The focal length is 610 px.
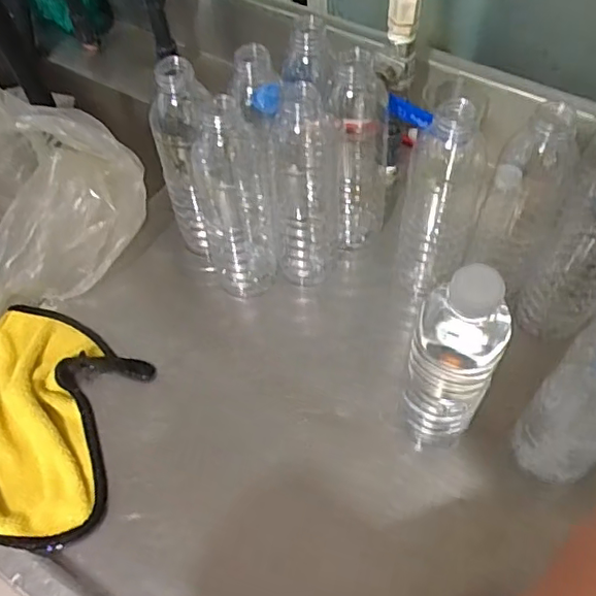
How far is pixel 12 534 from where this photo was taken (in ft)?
1.558

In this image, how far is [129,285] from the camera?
0.621m

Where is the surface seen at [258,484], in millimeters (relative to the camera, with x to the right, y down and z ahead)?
(-32, 152, 498)

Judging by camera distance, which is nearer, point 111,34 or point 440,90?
point 440,90

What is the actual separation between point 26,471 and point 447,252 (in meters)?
0.420

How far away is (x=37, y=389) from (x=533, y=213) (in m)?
0.453

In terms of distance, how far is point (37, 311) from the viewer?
61.2 centimetres

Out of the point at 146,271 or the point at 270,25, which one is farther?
the point at 270,25

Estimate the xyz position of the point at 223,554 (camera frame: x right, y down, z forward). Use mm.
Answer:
(-58, 198, 473)

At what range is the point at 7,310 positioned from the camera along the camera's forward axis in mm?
598

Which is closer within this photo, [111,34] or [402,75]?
[402,75]

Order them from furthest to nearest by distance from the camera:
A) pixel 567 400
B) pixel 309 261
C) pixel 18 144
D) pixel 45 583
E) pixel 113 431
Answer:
pixel 18 144 > pixel 309 261 > pixel 113 431 > pixel 45 583 > pixel 567 400

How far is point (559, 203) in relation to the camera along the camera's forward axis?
0.473 m

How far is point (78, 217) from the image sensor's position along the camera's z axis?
587mm

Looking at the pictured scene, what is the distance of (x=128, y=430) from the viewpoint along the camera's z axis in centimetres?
53.9

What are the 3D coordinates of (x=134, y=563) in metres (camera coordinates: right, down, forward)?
(-0.126, 0.205, 0.471)

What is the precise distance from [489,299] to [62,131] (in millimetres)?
464

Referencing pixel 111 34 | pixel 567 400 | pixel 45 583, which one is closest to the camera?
pixel 567 400

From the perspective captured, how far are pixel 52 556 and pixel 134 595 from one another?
0.245 ft

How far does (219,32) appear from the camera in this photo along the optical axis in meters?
0.785

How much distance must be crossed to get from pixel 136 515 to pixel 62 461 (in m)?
0.081

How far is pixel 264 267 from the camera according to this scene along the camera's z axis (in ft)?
2.087

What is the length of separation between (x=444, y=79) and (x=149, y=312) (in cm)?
38.7
